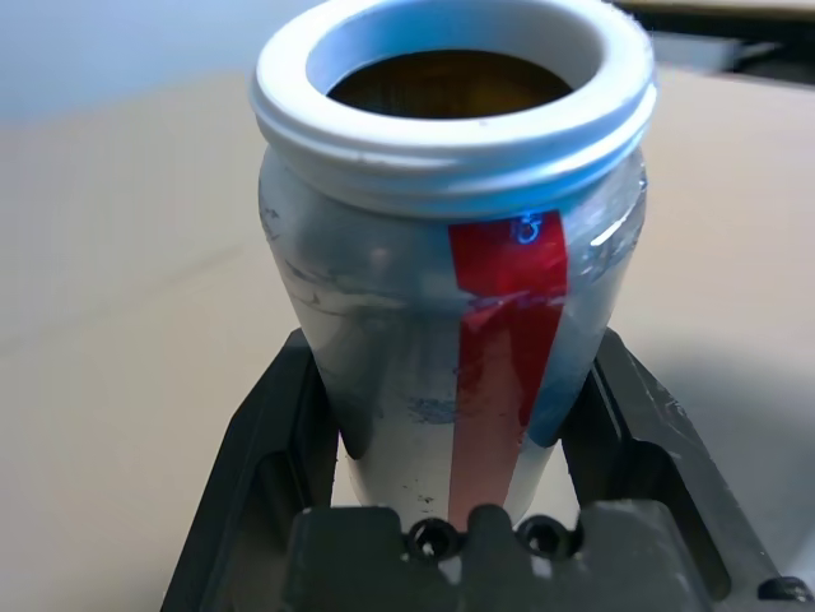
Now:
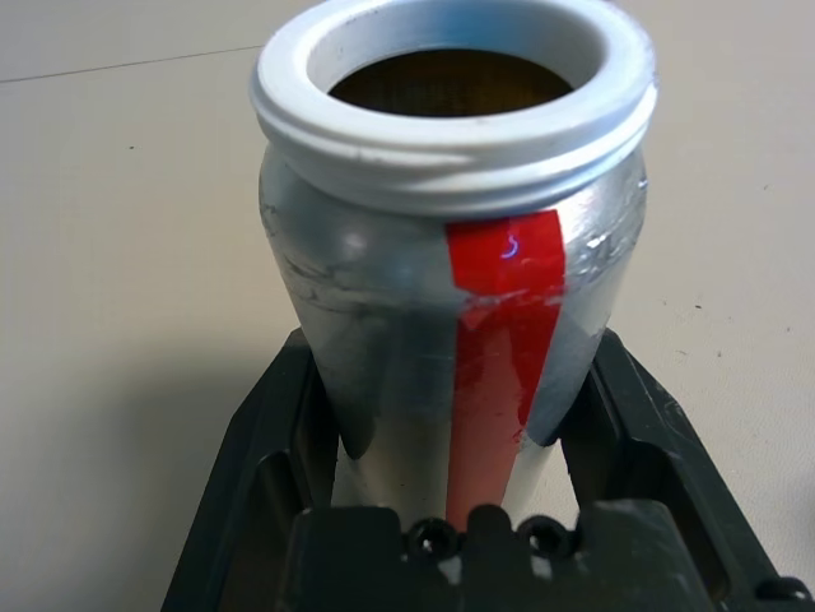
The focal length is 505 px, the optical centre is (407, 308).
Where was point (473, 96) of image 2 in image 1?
moved
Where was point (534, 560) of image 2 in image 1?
on the gripper
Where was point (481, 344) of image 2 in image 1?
on the gripper
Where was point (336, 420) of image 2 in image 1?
on the gripper
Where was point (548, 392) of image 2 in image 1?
on the gripper
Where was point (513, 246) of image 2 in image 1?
moved
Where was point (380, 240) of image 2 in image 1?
moved
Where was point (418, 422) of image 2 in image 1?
on the gripper
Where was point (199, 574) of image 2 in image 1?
on the gripper
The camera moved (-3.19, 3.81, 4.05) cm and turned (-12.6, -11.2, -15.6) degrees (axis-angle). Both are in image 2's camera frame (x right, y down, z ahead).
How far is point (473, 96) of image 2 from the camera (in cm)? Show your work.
Match in image 1: it moved, so can't triangulate
Estimated depth ≈ 8.1 cm
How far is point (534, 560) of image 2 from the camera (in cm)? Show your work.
Match in image 1: it moves with the camera, so can't triangulate
Estimated depth ≈ 5.6 cm
